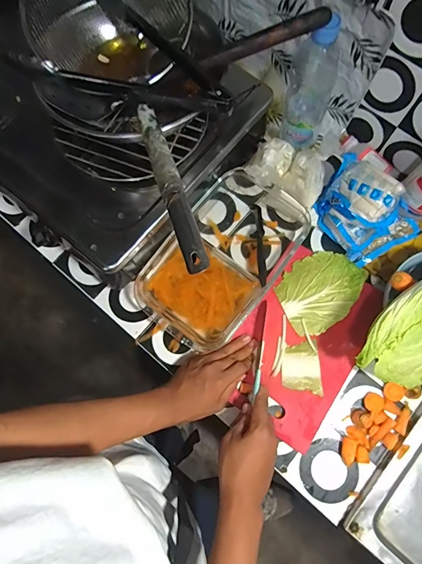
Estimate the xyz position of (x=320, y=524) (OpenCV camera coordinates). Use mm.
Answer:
(377, 833, 1208)

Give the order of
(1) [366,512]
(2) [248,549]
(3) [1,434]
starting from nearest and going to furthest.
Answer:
(3) [1,434], (2) [248,549], (1) [366,512]

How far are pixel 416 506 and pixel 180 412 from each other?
36.5cm

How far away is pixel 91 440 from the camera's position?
15.40 inches

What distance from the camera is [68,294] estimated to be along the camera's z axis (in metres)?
1.442

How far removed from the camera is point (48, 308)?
144.5 cm

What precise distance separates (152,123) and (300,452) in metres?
0.486

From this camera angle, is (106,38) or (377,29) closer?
(377,29)

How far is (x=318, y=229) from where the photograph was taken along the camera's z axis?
60.6 centimetres

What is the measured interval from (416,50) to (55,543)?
63.2 centimetres

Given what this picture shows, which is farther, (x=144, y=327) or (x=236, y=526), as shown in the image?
(x=144, y=327)

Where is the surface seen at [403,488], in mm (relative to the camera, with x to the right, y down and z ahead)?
(280, 300, 507)

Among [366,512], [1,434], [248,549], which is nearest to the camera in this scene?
[1,434]

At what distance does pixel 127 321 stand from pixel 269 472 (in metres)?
0.308

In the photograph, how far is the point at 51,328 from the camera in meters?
1.431

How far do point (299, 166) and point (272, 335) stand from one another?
27.3 centimetres

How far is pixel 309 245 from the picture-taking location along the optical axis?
0.600 metres

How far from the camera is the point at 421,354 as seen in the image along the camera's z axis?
47.1 cm

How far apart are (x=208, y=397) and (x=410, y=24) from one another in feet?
1.783

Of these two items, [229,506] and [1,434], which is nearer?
[1,434]

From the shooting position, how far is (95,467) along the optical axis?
32.3 cm

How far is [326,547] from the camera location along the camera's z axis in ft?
3.952

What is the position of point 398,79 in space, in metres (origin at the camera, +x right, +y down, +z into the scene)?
(0.266, -0.286, 0.485)
